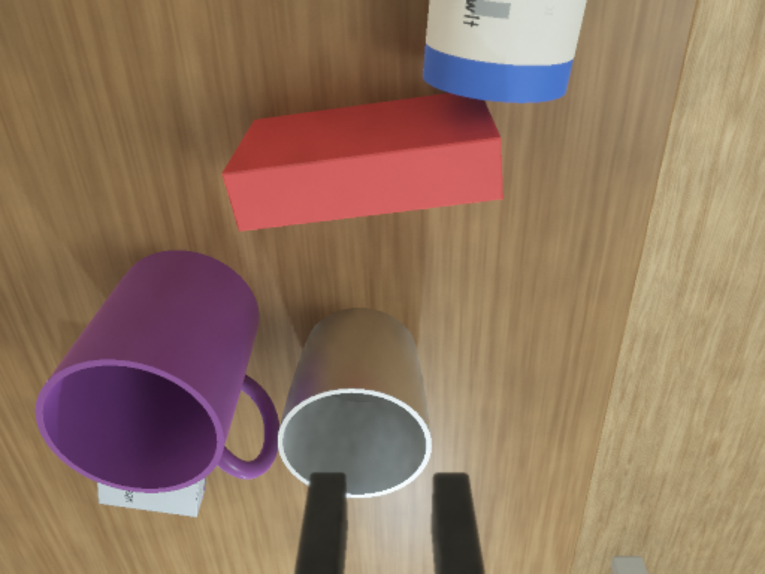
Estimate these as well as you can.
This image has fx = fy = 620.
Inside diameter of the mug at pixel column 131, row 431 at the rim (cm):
8.4 centimetres
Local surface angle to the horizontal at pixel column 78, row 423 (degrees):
90°
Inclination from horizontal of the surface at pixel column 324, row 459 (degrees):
88°
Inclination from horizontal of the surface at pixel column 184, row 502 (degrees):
0°
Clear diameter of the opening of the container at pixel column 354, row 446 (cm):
7.9 centimetres
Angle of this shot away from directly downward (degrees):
32°
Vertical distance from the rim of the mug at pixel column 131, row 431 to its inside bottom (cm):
10.2 centimetres
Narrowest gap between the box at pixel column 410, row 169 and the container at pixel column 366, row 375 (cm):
9.2 centimetres
